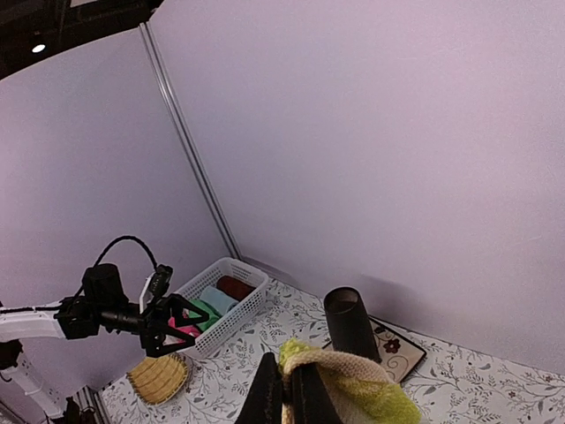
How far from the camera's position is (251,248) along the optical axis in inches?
39.82

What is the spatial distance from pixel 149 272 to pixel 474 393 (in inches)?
37.12

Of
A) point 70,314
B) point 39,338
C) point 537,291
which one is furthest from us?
point 39,338

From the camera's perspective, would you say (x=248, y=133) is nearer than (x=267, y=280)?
Yes

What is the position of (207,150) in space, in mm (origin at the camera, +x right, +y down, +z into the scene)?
(-235, -181, 886)

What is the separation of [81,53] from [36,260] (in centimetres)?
59.6

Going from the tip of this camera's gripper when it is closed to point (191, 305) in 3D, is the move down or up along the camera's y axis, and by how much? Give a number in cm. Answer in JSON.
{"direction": "down", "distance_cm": 12.9}

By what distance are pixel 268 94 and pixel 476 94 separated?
1.310 feet

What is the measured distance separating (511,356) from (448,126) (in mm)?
497

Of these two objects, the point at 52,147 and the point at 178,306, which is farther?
the point at 52,147

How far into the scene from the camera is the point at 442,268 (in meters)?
0.502

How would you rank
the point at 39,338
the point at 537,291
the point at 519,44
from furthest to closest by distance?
the point at 39,338
the point at 537,291
the point at 519,44

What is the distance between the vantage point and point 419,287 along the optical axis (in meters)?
0.565

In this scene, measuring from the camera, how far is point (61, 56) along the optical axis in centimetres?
60.3

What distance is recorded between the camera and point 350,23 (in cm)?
38.6

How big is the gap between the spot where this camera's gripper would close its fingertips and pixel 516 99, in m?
0.394

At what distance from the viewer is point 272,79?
0.557 metres

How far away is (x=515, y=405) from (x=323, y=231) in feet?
1.907

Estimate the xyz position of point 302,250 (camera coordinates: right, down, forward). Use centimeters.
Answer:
(4.9, 10.8, 79.8)

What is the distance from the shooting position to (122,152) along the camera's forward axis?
0.785m

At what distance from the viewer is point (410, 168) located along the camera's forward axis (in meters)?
0.455

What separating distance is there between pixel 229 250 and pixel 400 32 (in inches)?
36.23

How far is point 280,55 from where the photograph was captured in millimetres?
513

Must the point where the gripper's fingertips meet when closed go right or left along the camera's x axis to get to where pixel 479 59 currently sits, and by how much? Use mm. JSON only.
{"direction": "right", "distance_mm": 244}

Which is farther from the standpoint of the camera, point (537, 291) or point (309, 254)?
point (309, 254)

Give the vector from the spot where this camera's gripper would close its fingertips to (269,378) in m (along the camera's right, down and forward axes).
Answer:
(-0.005, -0.006, -0.019)

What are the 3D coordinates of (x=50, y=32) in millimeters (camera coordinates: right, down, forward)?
(-2328, -1772, 2001)
